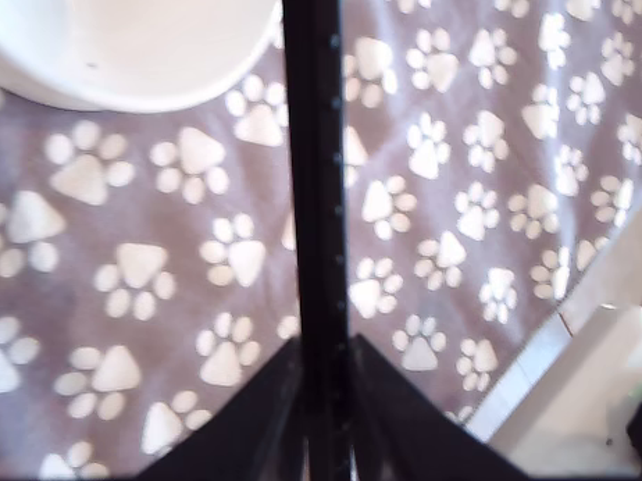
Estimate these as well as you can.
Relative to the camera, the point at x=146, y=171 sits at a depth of 255 mm.
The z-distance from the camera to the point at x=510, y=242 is 368 mm.
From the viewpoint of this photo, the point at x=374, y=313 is 325 mm away.
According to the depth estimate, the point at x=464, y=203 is 346 mm from the camera.
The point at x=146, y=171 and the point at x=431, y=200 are 153 mm apart.
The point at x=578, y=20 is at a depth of 373 mm.
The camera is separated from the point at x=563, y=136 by 379 mm.
